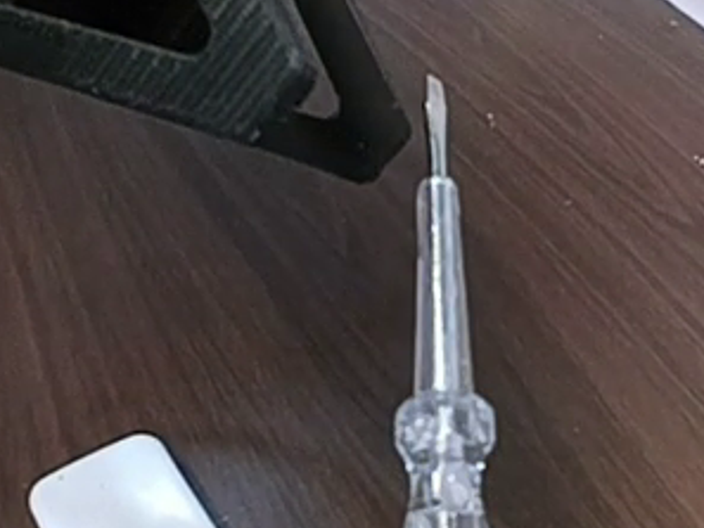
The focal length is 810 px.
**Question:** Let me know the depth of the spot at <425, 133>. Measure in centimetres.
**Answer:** 45.9 centimetres.

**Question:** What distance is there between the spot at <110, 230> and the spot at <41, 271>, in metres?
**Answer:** 0.040 metres.

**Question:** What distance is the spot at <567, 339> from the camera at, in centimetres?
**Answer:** 35.7 centimetres.

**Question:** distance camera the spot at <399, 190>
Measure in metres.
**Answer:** 0.420 metres.

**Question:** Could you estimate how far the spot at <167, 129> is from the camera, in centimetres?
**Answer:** 43.8 centimetres.

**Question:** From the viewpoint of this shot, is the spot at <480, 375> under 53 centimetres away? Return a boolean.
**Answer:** True

